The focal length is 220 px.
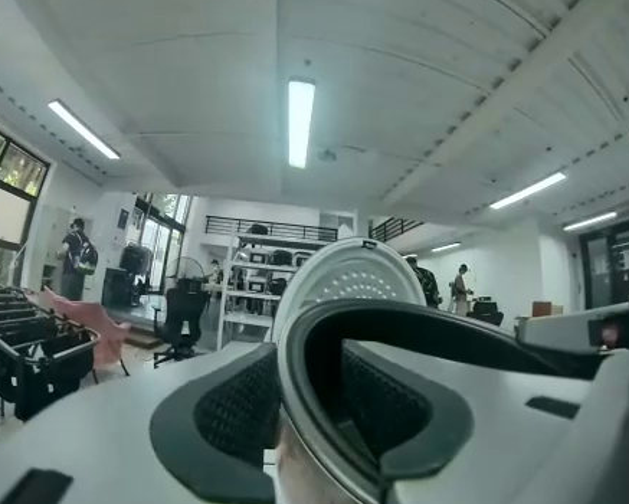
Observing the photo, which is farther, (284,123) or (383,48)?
(284,123)

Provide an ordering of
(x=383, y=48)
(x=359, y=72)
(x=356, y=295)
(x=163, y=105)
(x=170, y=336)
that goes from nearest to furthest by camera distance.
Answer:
1. (x=356, y=295)
2. (x=383, y=48)
3. (x=359, y=72)
4. (x=163, y=105)
5. (x=170, y=336)

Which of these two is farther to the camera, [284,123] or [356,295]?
[284,123]

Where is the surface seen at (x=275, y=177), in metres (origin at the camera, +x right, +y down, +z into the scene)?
(-0.626, -1.192, 3.331)

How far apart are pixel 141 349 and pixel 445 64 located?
4.58m

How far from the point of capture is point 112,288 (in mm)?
3491

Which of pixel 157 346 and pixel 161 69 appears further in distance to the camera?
pixel 157 346

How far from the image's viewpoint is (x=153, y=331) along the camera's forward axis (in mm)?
2860

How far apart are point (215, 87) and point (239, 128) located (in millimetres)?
628

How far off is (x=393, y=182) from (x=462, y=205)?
1.74 m

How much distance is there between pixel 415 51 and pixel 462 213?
3.92 meters

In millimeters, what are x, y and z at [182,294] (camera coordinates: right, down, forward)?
(-1503, 499, 2232)

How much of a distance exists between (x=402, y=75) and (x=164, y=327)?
347.2 centimetres

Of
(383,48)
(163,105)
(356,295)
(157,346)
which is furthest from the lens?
(157,346)

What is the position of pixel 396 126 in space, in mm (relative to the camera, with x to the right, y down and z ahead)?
(882, -1338, 2024)

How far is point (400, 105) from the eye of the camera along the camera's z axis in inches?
68.52

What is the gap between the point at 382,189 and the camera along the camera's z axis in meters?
3.54

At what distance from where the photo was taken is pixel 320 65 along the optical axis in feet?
4.58

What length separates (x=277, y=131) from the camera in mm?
2140

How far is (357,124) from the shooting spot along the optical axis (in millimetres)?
2073

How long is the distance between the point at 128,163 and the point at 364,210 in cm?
425.9

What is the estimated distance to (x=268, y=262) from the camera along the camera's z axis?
3.16m

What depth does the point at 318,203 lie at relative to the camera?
3769 mm
